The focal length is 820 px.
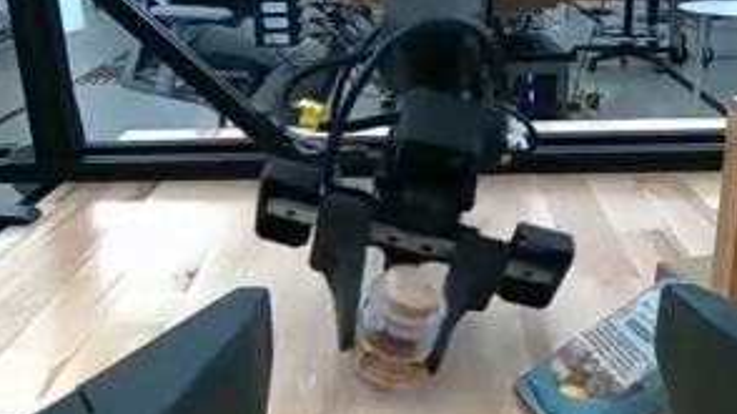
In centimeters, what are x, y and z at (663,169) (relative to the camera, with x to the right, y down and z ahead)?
(28.2, -3.6, 77.0)

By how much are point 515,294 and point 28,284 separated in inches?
14.42

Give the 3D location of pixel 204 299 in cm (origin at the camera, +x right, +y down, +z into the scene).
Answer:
(-11.3, 6.4, 57.1)

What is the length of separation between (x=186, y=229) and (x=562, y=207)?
1.051 feet

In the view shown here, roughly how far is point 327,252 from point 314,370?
0.091m

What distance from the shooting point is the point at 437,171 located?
17.13 inches

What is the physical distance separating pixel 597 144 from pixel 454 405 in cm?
43.5

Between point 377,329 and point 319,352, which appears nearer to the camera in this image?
point 377,329

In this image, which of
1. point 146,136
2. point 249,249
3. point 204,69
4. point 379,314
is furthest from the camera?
point 146,136

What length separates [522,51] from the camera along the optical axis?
2.973 meters

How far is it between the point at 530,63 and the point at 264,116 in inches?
88.67

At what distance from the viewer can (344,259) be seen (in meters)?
0.414

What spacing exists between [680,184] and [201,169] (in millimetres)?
459

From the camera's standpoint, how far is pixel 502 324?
0.513 meters

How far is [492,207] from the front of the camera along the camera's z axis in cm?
70.4

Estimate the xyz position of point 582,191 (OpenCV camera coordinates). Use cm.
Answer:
(19.2, -1.4, 72.3)

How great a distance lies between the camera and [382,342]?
41.7cm

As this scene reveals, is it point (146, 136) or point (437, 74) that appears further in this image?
point (146, 136)

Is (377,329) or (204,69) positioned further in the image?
(204,69)

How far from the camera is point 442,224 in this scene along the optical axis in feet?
1.415

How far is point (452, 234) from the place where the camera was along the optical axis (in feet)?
1.424

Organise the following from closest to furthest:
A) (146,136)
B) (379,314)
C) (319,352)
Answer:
(379,314) → (319,352) → (146,136)

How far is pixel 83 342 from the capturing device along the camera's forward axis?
20.57 inches
